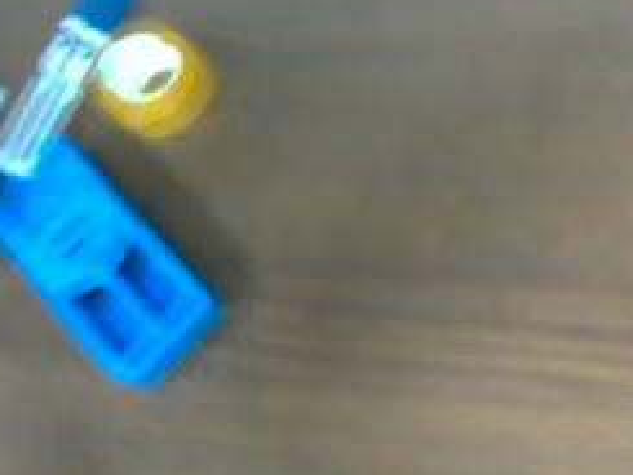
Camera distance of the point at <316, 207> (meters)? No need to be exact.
That's 0.39 m.
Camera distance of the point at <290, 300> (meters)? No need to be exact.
That's 0.38 m.
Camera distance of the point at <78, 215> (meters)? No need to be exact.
That's 0.41 m.
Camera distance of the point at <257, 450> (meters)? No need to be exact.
That's 0.36 m.
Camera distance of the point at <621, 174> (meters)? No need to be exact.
That's 0.34 m.
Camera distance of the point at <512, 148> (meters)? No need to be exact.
That's 0.36 m.
